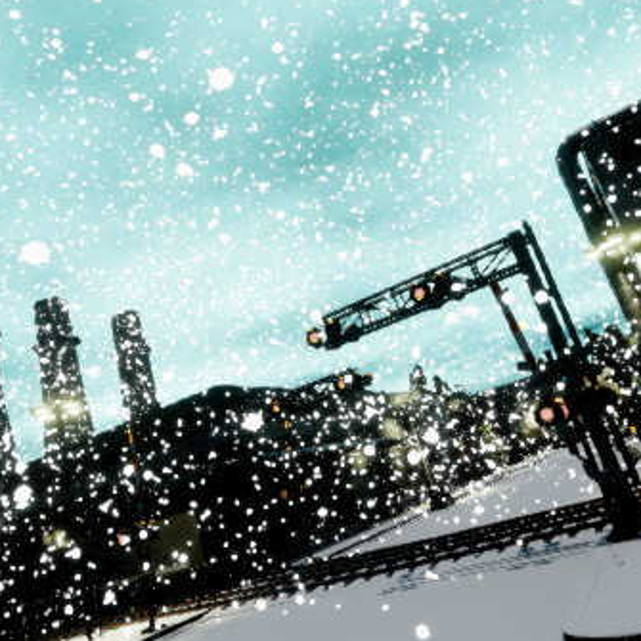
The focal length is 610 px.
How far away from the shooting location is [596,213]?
29.3 meters

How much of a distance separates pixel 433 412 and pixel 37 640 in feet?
166

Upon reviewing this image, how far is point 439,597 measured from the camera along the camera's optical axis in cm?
1676

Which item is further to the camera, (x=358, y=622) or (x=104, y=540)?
(x=104, y=540)

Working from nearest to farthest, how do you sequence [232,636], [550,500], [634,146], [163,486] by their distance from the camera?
1. [232,636]
2. [634,146]
3. [550,500]
4. [163,486]

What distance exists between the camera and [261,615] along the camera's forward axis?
2184 cm

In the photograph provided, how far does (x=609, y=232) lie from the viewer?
29049mm

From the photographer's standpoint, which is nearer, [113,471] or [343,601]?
[343,601]

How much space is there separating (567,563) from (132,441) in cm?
1627

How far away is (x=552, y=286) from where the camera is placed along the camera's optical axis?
1882 cm

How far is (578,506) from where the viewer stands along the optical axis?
25.4 meters

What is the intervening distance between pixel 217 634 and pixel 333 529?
24.0 metres

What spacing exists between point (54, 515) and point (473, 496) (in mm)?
34205

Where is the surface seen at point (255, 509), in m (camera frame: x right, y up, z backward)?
(-3.95, -11.13, -36.18)

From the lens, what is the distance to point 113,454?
41001mm

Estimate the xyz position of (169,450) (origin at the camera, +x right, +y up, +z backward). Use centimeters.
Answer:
(-975, -831, -3880)

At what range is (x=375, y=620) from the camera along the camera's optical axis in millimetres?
16028

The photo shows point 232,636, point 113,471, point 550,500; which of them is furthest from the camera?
point 113,471

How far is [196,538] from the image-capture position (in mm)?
31299

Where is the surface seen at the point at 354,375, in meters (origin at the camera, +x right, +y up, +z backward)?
(1.63, -2.81, -31.25)

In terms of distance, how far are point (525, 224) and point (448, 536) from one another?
1518 cm

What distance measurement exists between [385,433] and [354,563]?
101ft

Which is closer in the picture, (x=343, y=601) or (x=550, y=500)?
(x=343, y=601)
